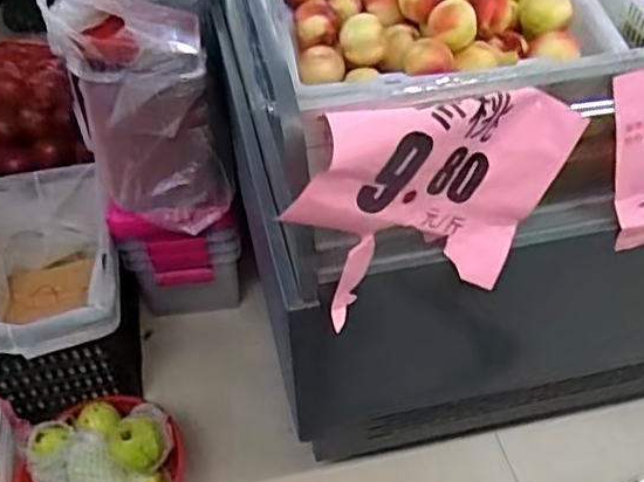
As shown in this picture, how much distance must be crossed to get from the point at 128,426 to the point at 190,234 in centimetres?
40.5

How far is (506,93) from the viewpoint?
67.0 cm

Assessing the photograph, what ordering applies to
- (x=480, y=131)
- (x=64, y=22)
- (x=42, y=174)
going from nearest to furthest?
(x=480, y=131), (x=64, y=22), (x=42, y=174)

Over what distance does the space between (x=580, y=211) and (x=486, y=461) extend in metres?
0.75

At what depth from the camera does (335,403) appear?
3.764ft

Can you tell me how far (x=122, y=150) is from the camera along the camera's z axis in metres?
1.36

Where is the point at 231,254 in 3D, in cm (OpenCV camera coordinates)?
(-19.7, 2.9, 148.4)

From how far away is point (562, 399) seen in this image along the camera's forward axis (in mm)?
1310

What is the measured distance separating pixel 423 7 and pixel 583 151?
0.30m

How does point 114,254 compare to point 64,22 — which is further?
point 114,254

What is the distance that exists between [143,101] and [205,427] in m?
0.71

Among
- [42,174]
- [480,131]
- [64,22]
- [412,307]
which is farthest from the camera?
[42,174]

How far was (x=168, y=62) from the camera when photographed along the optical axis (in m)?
1.18

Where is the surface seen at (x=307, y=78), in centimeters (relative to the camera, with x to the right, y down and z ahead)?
(-1.6, -17.5, 74.9)

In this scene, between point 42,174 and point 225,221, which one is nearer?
point 225,221

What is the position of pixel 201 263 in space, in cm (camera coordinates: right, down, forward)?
(-26.3, 5.0, 150.1)

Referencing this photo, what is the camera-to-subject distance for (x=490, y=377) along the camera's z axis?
1.14 meters

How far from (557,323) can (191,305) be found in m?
0.85

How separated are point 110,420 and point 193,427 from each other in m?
0.27

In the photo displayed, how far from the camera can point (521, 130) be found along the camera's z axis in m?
0.69

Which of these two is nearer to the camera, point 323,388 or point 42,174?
point 323,388

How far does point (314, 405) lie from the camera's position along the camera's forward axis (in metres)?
1.16

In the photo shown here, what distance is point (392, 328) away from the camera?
109.9cm
